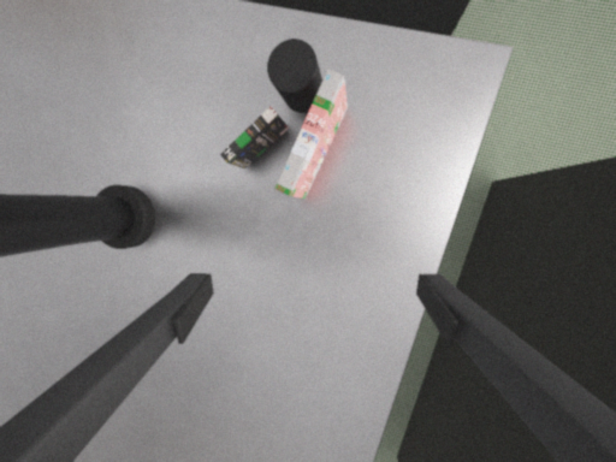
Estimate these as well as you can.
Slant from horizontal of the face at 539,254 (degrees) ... 90
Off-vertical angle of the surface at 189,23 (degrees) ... 90
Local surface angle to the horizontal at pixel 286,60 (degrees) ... 0
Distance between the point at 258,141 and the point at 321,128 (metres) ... 0.091
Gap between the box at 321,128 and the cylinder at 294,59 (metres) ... 0.017
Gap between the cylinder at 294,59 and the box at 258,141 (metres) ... 0.016
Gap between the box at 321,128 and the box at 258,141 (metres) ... 0.041
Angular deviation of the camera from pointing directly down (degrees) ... 11
